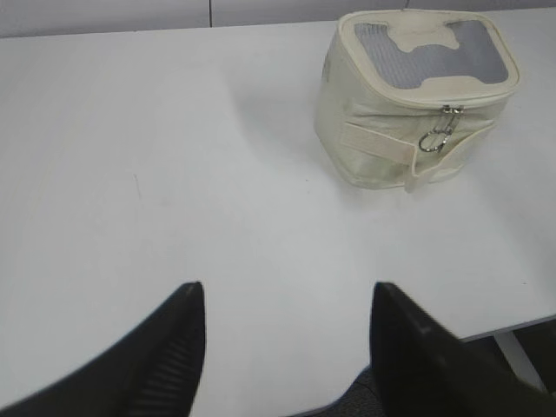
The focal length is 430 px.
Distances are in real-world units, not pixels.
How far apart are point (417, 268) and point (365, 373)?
0.401 ft

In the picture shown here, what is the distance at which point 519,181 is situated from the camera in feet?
1.70

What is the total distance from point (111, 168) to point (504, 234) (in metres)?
0.44

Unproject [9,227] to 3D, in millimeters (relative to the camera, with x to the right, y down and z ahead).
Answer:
(-265, 32, 425)

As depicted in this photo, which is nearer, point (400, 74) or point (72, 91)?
point (400, 74)

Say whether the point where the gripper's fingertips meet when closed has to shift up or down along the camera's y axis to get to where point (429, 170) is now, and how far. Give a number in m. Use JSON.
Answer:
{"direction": "up", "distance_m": 0.059}

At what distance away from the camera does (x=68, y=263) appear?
0.41 meters

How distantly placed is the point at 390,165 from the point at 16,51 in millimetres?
545

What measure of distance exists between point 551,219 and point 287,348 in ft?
1.10

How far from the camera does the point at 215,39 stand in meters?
0.67

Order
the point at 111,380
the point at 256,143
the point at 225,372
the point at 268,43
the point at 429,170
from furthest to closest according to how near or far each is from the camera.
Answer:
the point at 268,43
the point at 256,143
the point at 429,170
the point at 225,372
the point at 111,380

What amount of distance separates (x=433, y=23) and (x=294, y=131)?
7.85 inches

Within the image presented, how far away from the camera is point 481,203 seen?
19.32 inches

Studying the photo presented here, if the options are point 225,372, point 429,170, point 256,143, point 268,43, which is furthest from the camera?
point 268,43

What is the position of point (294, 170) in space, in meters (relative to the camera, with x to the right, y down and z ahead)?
(0.020, -0.028, 0.504)

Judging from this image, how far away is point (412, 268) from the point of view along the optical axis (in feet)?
1.41

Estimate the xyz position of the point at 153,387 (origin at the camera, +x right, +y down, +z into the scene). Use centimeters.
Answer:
(-2.2, 3.5, 7.8)

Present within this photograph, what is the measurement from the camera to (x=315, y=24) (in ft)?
2.37

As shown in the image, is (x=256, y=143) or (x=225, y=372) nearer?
(x=225, y=372)

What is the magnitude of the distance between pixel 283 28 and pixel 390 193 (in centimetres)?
37.0

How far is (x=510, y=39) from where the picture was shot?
72.4 centimetres

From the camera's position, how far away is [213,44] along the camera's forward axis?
66.2cm

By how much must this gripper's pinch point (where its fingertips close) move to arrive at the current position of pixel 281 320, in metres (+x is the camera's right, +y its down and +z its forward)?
(0.000, 0.078, 0.264)

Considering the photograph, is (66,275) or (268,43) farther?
(268,43)

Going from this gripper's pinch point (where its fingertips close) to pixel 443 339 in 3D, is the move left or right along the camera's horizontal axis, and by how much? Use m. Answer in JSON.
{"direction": "right", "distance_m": 0.031}

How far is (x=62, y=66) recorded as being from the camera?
59.9 centimetres

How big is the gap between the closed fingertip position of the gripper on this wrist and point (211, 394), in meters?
0.26
